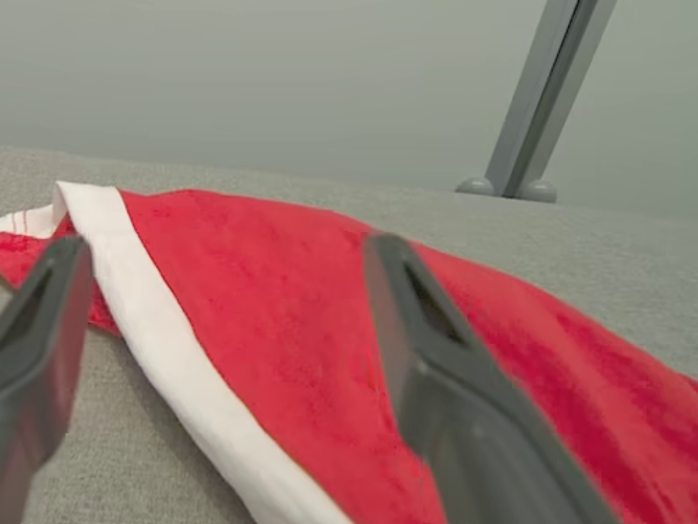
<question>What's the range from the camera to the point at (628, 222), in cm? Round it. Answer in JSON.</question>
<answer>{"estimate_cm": 44}</answer>
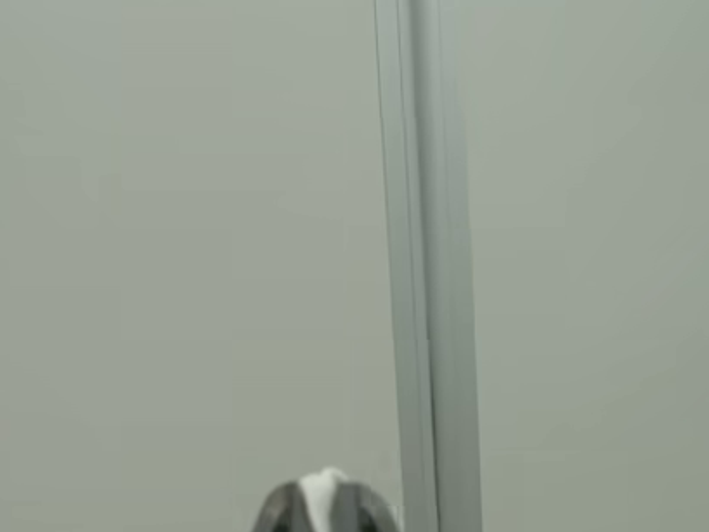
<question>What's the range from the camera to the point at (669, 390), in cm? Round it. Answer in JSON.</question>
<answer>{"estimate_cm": 66}</answer>
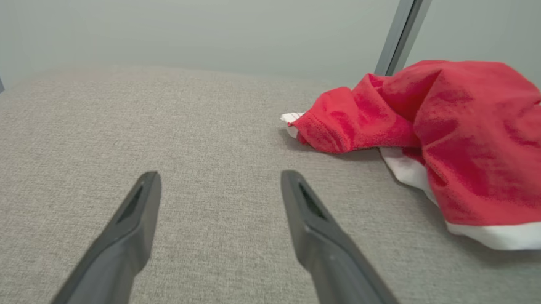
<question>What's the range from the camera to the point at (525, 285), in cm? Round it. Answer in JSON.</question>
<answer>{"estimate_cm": 20}</answer>
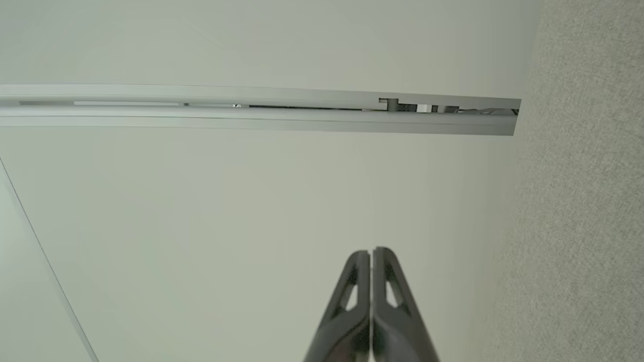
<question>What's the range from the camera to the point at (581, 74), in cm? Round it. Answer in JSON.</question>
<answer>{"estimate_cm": 23}</answer>
